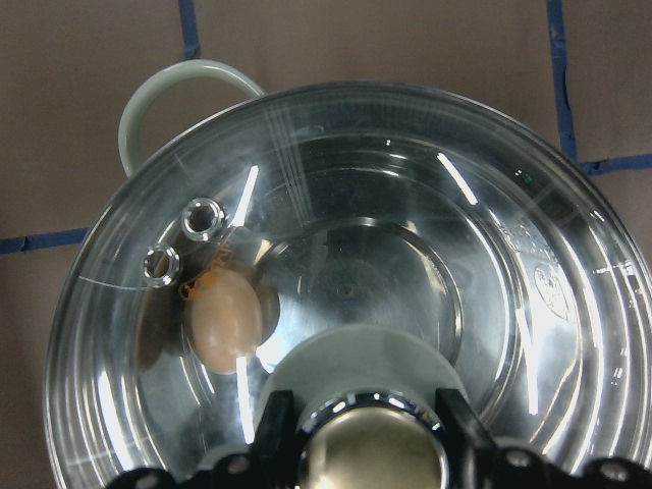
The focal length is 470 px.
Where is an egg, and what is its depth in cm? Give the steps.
Position in the image: (225, 311)
Edge pixels: (193, 349), (253, 289)
Span in the image = √((253 - 193)² + (349 - 289)²) = 85 px
True span ≈ 4.4 cm
Depth = focal length · true span / span in the image = 470 · 4.4 / 85 = 24.3 cm
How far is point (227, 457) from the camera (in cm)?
11.2
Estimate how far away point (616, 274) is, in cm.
18.8
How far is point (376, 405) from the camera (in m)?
0.137
